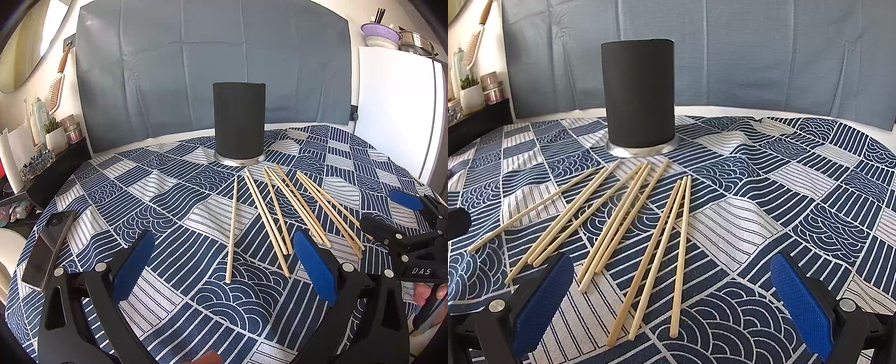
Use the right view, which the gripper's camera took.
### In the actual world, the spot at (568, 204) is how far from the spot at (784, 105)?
54.1 centimeters

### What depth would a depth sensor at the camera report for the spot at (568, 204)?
24.5 centimeters

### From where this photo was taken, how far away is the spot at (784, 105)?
54.6 centimeters

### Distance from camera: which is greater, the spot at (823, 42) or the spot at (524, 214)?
the spot at (823, 42)

